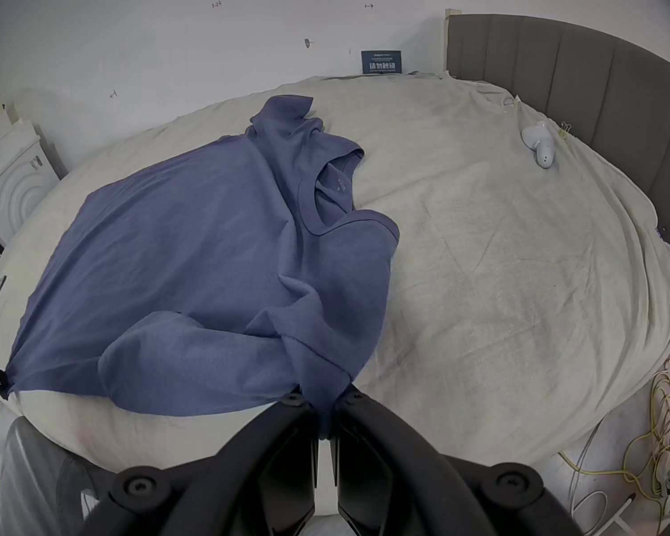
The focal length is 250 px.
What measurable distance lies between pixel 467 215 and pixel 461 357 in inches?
6.25

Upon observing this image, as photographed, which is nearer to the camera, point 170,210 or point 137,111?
point 170,210

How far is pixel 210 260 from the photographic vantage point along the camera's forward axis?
24.4 centimetres

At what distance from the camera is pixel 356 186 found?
29.5 cm

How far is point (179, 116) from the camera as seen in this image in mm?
827

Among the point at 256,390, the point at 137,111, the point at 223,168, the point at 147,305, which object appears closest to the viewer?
the point at 256,390

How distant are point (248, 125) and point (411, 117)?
35.2 cm

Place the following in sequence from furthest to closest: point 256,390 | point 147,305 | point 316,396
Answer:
point 147,305 → point 256,390 → point 316,396

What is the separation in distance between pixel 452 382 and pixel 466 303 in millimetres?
68

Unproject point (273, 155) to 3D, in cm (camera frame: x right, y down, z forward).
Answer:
(-8.4, -15.7, 32.4)

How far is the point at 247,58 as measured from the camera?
0.795 meters

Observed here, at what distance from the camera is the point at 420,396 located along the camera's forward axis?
5.96 inches

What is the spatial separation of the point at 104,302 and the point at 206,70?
1.106 m

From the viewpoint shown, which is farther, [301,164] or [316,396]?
[301,164]

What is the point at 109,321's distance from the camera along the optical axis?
19.9 cm

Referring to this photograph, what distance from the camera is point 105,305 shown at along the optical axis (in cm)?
21.5

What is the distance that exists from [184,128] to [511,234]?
866 millimetres

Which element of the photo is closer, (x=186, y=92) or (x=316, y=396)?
(x=316, y=396)

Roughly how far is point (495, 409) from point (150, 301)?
1.044 feet

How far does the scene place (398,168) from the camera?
312 mm

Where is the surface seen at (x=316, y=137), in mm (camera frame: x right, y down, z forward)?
(-28, -200, 357)

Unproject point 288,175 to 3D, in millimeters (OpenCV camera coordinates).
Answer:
(-56, -112, 292)

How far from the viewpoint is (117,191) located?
393 mm
